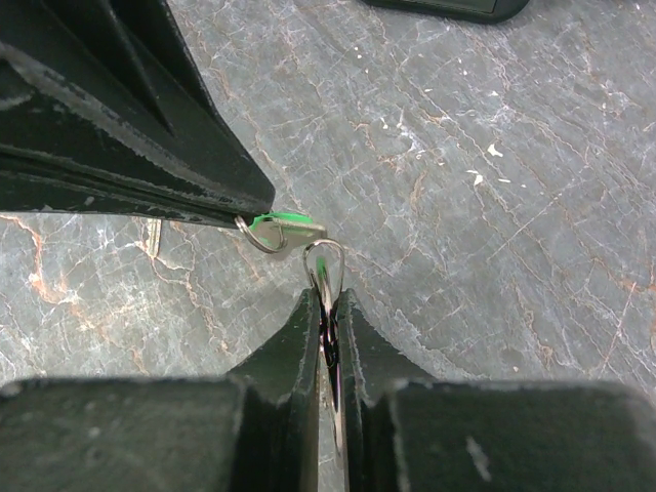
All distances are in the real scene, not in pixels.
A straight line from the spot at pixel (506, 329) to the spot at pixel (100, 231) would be 259mm long.
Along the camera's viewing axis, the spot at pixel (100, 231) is 282mm out.
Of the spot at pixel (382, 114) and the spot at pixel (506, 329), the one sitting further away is the spot at pixel (382, 114).
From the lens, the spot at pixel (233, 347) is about 261mm away.
